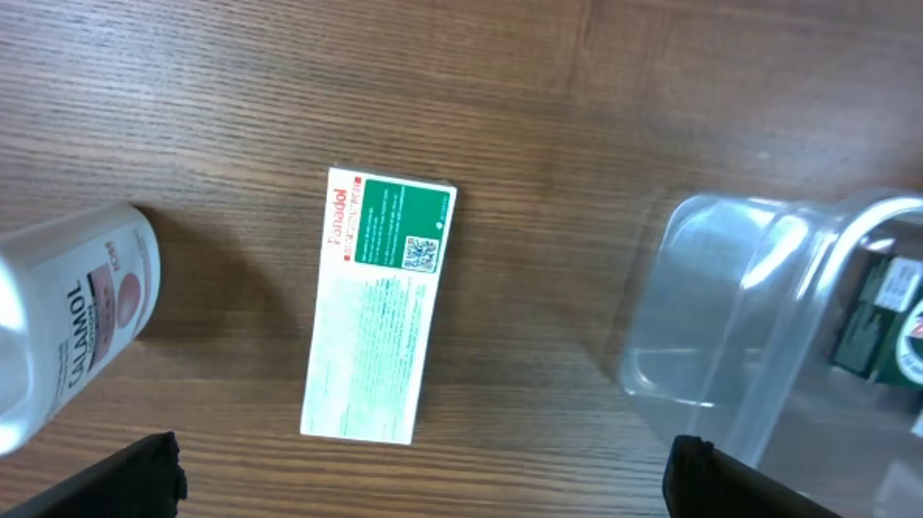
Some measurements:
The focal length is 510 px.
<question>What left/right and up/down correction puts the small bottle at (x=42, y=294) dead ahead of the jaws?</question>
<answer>Left by 10 centimetres, up by 1 centimetre.</answer>
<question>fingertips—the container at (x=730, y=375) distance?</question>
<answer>24 centimetres.</answer>
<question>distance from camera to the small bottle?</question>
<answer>14 centimetres.</answer>
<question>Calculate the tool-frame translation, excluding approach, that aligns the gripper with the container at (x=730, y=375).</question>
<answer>The gripper should go 17 centimetres to the right and 9 centimetres down.</answer>
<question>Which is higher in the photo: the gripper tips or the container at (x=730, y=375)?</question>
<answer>In the photo, the container at (x=730, y=375) appears higher than the gripper tips.</answer>
